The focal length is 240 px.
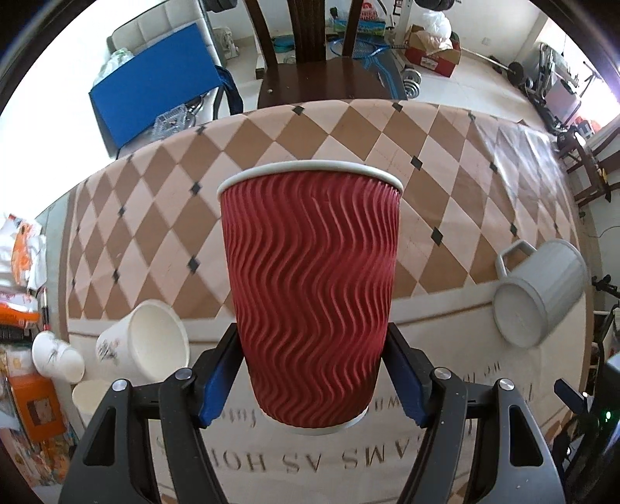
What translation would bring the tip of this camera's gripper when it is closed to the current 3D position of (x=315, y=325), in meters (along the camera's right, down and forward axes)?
(0.002, -0.015, -0.056)

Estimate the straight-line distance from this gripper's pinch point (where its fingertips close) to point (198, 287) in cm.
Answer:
13.5

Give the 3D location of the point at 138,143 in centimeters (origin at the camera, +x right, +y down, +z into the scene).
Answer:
(-60.8, -41.9, 59.0)

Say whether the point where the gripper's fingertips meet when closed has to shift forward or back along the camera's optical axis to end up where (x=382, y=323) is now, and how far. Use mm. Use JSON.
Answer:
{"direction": "back", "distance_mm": 45}

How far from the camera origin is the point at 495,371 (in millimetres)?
184

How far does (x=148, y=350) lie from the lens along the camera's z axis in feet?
0.492

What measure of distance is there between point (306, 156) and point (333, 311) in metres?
0.198

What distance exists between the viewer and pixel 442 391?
2.43 inches

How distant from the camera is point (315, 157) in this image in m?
0.227

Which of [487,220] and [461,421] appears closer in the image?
[461,421]

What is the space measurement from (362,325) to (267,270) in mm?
37

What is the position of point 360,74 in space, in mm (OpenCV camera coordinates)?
(182, -699, 665)

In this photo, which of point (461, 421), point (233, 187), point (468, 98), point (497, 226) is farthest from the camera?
point (468, 98)

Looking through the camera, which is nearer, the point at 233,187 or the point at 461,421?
the point at 461,421

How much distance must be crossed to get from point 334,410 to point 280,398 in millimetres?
22

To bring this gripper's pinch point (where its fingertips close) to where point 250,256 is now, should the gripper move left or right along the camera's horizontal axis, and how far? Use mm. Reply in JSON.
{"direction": "left", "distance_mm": 20}

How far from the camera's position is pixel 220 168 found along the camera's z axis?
0.230m

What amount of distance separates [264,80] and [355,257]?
90.2 centimetres

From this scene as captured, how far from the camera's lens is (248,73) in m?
1.178

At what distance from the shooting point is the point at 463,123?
232 mm

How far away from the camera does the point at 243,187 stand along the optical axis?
0.234 feet

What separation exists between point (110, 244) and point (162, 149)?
0.139 meters

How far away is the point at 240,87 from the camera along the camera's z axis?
1.156 meters

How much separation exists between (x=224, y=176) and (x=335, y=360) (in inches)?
8.65

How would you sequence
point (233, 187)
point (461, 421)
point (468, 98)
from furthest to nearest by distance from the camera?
point (468, 98)
point (233, 187)
point (461, 421)

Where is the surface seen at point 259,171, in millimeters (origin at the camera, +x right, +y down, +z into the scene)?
(-16, -28, 67)

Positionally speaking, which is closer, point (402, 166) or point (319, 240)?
point (319, 240)
